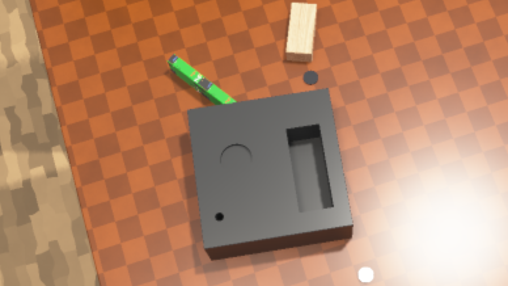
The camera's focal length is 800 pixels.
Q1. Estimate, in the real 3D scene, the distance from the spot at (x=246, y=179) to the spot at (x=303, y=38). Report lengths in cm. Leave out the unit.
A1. 21.5

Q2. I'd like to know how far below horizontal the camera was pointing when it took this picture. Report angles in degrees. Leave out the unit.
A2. 67

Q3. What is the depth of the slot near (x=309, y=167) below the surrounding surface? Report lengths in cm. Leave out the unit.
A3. 4.2

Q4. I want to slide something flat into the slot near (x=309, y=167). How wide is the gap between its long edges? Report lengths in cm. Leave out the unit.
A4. 4.1

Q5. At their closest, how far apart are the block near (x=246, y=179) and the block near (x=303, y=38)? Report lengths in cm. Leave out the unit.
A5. 6.7

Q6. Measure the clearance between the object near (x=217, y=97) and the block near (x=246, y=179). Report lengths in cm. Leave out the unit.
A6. 0.6

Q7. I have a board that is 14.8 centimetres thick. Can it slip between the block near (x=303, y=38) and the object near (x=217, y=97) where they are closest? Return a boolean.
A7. False

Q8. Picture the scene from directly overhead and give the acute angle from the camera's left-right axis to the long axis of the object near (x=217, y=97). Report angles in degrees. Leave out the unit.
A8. 41

